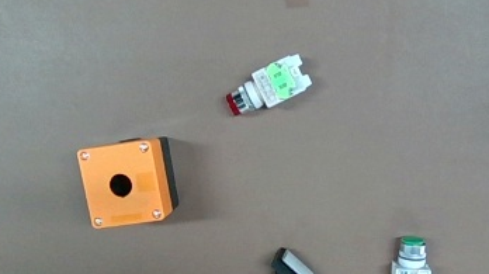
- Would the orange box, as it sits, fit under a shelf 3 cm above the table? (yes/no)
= No.
